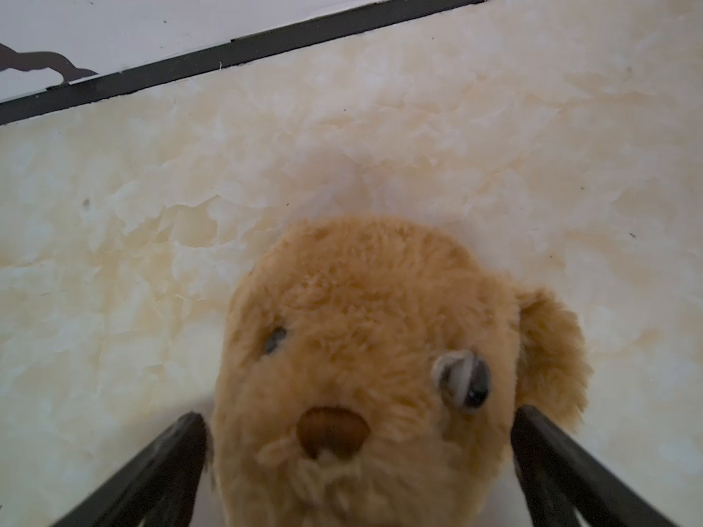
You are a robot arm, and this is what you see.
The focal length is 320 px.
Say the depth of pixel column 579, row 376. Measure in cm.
11.5 cm.
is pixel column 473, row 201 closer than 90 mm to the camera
Nope.
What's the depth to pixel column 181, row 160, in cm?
20.5 cm.
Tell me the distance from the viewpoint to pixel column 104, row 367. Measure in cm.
18.3 cm.
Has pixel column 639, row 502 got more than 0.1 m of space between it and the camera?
Nope.
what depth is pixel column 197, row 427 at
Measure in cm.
9.6 cm.
